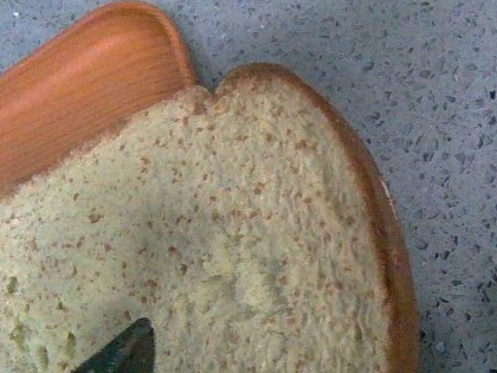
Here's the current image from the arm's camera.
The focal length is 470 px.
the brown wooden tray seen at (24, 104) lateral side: Left.
